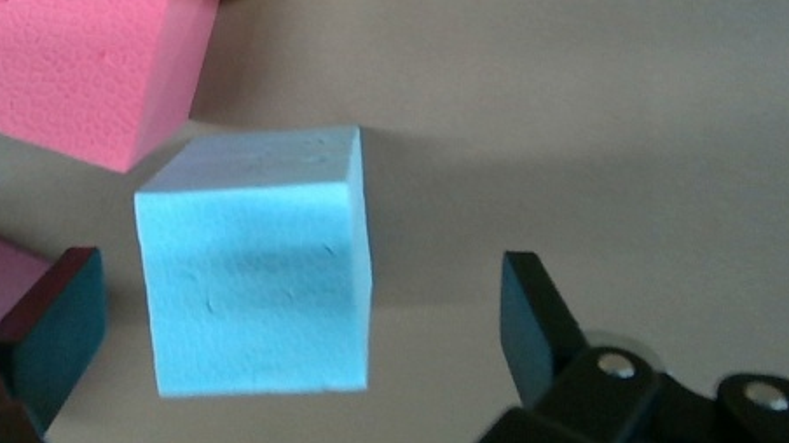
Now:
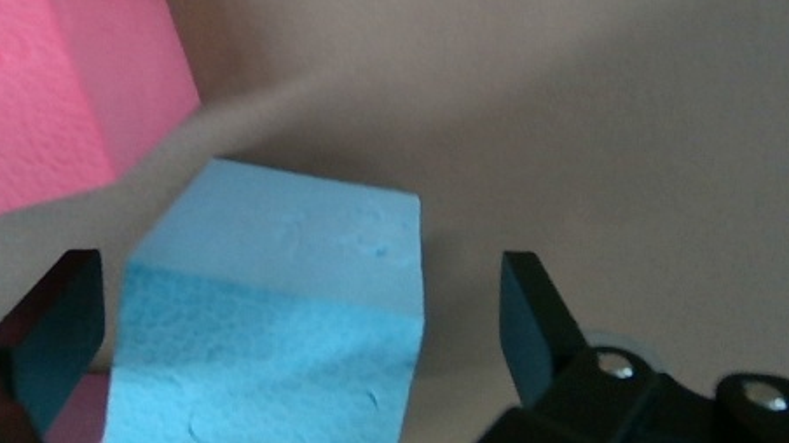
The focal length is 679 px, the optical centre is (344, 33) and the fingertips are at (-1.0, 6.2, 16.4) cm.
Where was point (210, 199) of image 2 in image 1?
[198, 156]
